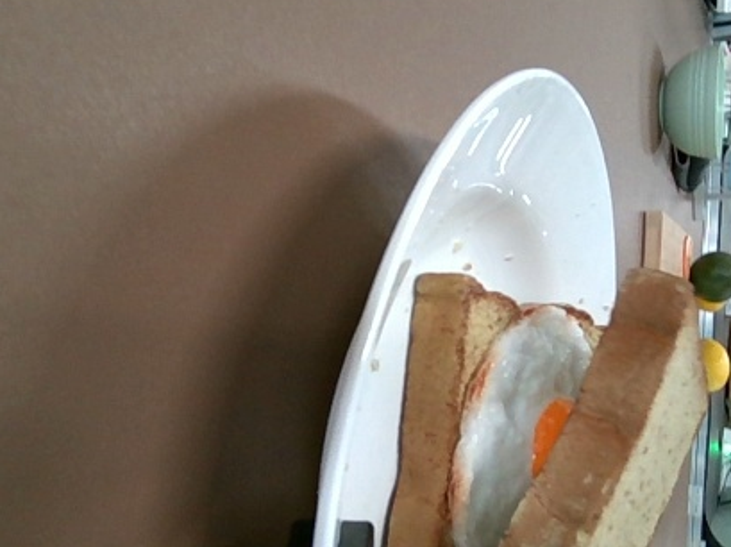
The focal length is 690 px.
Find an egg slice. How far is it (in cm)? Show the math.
Position in the image: (524, 385)
Endpoints: (452, 522), (567, 314)
Size in the image = √((567 − 452)² + (522 − 314)²) = 238 px
Real size ≈ 6.8 cm
Depth = focal length × real size ÷ size in the image = 690 × 6.8 ÷ 238 = 19.7 cm
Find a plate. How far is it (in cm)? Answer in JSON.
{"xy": [508, 202], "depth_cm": 22.8}
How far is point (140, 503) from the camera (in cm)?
13.0
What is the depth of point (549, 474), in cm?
17.3
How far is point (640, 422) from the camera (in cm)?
16.8
